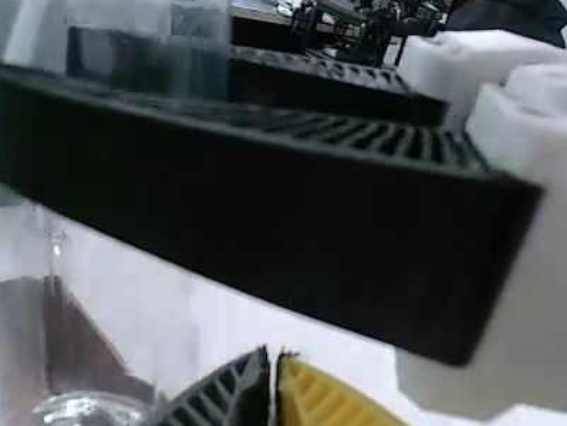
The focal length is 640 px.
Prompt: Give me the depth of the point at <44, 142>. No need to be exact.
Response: The depth is 82 mm.

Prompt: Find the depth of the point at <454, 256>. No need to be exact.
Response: It's roughly 73 mm from the lens.

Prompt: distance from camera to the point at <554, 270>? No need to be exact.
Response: About 72 mm from the camera.

